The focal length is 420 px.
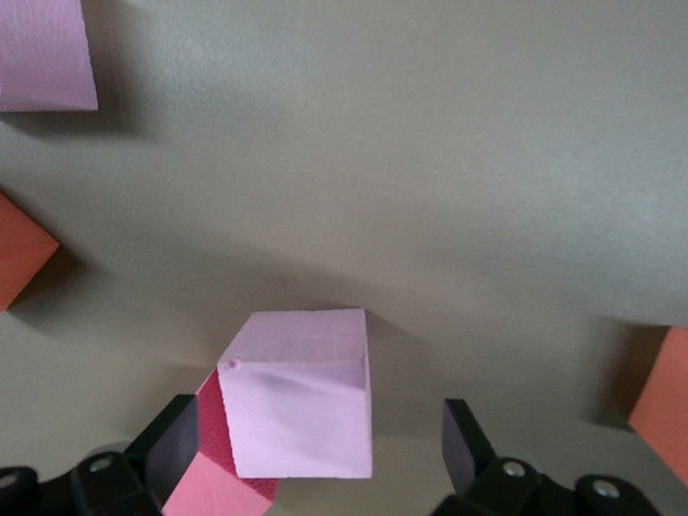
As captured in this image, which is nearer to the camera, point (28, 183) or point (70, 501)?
point (70, 501)

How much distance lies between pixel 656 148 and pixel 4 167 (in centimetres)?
33.4

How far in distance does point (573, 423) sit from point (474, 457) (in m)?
0.163

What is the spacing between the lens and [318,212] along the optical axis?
0.218 meters

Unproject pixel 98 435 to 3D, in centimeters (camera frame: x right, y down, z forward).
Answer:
(-16.0, 11.1, 26.5)

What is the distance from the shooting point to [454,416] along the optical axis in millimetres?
134

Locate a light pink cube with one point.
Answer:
[303,392]

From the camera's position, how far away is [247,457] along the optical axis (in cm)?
18.8

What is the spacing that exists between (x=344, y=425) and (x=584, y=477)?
10.1cm

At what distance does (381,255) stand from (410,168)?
1.86 inches

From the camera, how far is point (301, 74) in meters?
0.201

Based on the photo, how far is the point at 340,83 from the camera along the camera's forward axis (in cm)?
20.1

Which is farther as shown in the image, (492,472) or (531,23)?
(531,23)

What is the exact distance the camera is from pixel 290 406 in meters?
0.180

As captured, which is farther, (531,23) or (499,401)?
(499,401)

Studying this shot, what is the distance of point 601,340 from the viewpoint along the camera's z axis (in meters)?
0.226

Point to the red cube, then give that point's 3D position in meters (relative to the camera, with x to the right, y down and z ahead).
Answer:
[224,443], at (-0.061, 0.089, 0.203)

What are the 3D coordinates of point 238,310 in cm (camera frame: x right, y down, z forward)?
(-6.2, 2.7, 23.5)

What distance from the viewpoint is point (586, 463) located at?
9.68 inches
